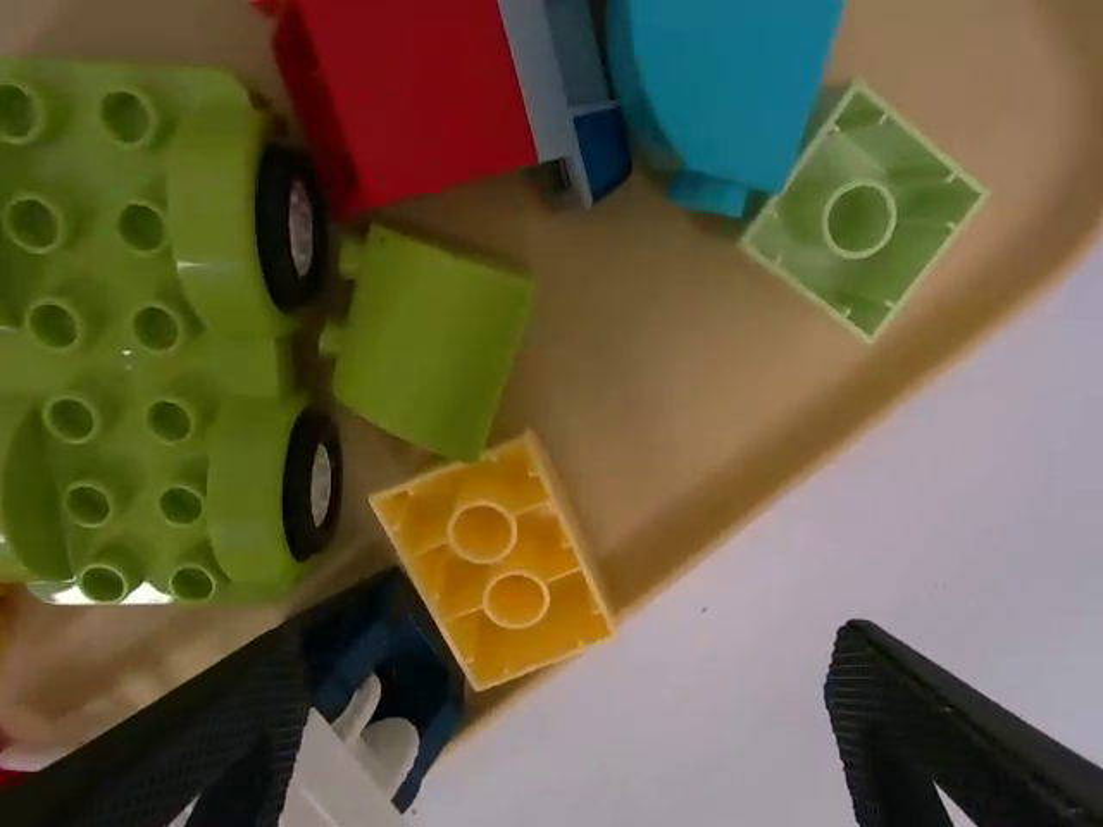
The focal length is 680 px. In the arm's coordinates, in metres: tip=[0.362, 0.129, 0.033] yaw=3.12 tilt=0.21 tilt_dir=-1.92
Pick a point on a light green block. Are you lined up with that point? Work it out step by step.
Light green block: pixel (874, 202)
Going straight down, the gripper lands at: (555, 546)
Gap right in the image ≈ 0.056 m
Gap up in the image ≈ 0.064 m
Image right, in the arm's axes = (cos(yaw), sin(yaw)) = (cos(3.12), sin(3.12)) = (-1.000, 0.022)
Image up, in the arm's axes = (-sin(yaw), cos(yaw)) = (-0.022, -1.000)
Move = gap right × image right + gap up × image up = 0.056 × (-1.000, 0.022) + 0.064 × (-0.022, -1.000) = (-0.057, -0.063) m
New position = tip + move = (0.362, 0.129) + (-0.057, -0.063) = (0.305, 0.066) m
Distance to move = √((-0.057)² + (-0.063)²) = 0.085 m
Lined up (within 0.02 m)? 0.085 ≥ 0.02, so no
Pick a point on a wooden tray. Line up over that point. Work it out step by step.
Wooden tray: pixel (683, 386)
Going straight down, the gripper lands at: (555, 546)
Gap right in the image ≈ 0.028 m
Gap up in the image ≈ 0.027 m
Image right, in the arm's axes = (cos(yaw), sin(yaw)) = (cos(3.12), sin(3.12)) = (-1.000, 0.022)
Image up, in the arm's axes = (-sin(yaw), cos(yaw)) = (-0.022, -1.000)
Move = gap right × image right + gap up × image up = 0.028 × (-1.000, 0.022) + 0.027 × (-0.022, -1.000) = (-0.029, -0.026) m
New position = tip + move = (0.362, 0.129) + (-0.029, -0.026) = (0.333, 0.103) m
Distance to move = √((-0.029)² + (-0.026)²) = 0.039 m
Lined up before moving (within 0.02 m)? 0.039 ≥ 0.02, so no
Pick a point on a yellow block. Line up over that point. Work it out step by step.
Yellow block: pixel (485, 534)
Going straight down, the gripper lands at: (555, 546)
Gap right in the image ≈ -0.014 m
Gap up in the image ≈ 0.003 m
Image right, in the arm's axes = (cos(yaw), sin(yaw)) = (cos(3.12), sin(3.12)) = (-1.000, 0.022)
Image up, in the arm's axes = (-sin(yaw), cos(yaw)) = (-0.022, -1.000)
Move = gap right × image right + gap up × image up = -0.014 × (-1.000, 0.022) + 0.003 × (-0.022, -1.000) = (0.014, -0.003) m
New position = tip + move = (0.362, 0.129) + (0.014, -0.003) = (0.376, 0.126) m
Distance to move = √(0.014² + (-0.003)²) = 0.014 m
Lined up before moving (within 0.02 m)? 0.014 < 0.02, so yes
